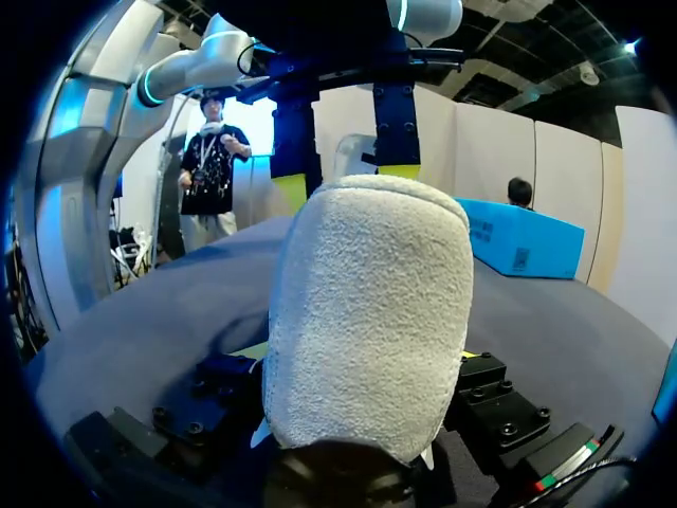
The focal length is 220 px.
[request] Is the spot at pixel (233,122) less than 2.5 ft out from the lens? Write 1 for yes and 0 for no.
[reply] 0
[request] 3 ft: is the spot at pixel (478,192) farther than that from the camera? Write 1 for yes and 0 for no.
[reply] 1
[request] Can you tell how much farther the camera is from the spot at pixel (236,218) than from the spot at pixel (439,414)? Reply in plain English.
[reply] The distance from the camera to the spot at pixel (236,218) exceeds that to the spot at pixel (439,414) by 5.9 ft.
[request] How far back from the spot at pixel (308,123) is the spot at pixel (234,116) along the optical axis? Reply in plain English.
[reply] How much farther the spot at pixel (234,116) is than the spot at pixel (308,123) from the camera: 4.7 ft.
